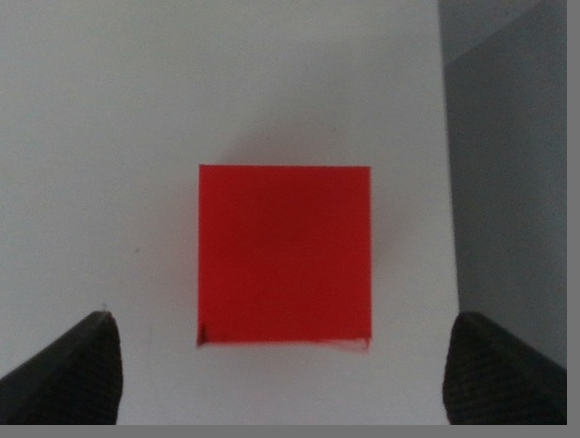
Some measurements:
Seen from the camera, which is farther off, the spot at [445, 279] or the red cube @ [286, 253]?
The spot at [445, 279]

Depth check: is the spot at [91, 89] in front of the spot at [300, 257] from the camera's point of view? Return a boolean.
False

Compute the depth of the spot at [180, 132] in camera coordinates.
0.198 m

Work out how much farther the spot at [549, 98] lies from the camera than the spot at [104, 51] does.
0.190 m

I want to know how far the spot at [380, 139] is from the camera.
0.209 m

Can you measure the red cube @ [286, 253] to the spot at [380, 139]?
0.077 m

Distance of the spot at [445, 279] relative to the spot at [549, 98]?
0.236 m

